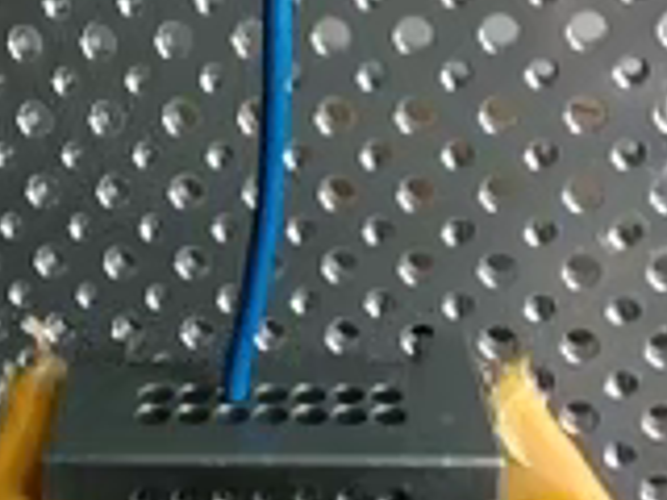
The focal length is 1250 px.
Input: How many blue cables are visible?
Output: There is one blue cable.
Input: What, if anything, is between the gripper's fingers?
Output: A dark grey block with rows of holes in it is between the fingers.
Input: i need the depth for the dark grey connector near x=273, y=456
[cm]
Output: ~11 cm
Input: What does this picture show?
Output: A blue cable runs down to a dark grey block with two rows of holes, in front of a perforated metal surface, with yellowish gripper fingers at the lower edges.
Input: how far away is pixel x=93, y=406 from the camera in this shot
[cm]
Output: ~11 cm
